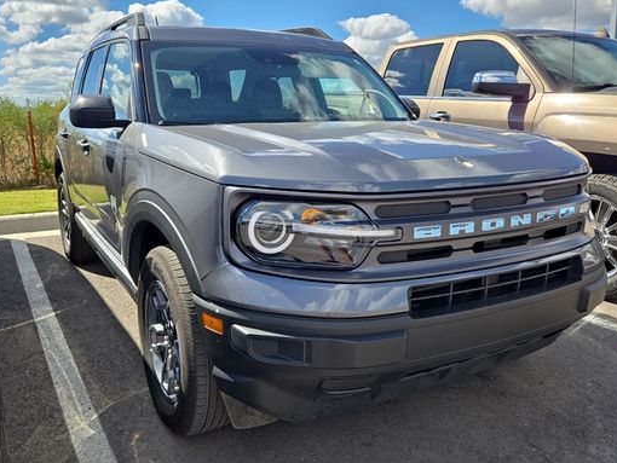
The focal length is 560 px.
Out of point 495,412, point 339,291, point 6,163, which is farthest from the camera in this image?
point 6,163

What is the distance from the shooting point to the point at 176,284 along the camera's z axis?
2.19 meters

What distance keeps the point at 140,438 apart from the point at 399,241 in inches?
59.6

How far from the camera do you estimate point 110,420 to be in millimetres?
2663

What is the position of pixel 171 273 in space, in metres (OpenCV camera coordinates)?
(-0.55, 0.17, 2.24)

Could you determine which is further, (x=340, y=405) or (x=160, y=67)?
(x=160, y=67)

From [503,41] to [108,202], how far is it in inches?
147

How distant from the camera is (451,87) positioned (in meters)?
5.50

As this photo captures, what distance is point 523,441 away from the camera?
99.5 inches

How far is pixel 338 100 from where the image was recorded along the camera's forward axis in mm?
3446

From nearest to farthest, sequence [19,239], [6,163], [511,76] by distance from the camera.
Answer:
[511,76], [19,239], [6,163]

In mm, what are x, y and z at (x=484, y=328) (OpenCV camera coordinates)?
(632, 347, 2023)

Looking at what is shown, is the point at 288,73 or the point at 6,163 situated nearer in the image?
the point at 288,73

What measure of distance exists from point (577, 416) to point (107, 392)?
236 centimetres

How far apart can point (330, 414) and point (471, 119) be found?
375 cm

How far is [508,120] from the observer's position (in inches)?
187

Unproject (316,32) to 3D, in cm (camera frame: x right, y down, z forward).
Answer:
(6, -150, 423)

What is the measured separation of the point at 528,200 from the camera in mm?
2242

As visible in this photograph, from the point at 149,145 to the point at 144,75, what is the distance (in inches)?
22.3

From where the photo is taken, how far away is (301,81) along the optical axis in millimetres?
3411

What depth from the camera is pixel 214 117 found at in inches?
114

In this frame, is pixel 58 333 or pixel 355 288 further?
pixel 58 333

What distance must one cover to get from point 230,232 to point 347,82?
79.4 inches
